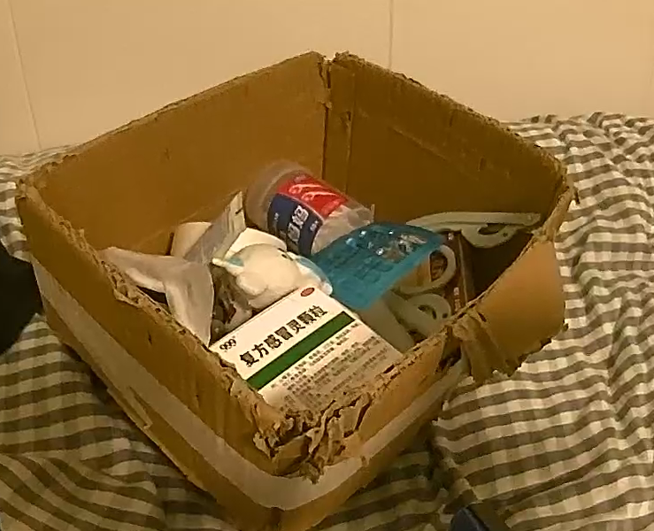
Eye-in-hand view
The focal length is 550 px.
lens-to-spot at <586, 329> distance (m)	0.377
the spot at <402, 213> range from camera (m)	0.409
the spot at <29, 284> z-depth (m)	0.342
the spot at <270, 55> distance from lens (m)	0.483
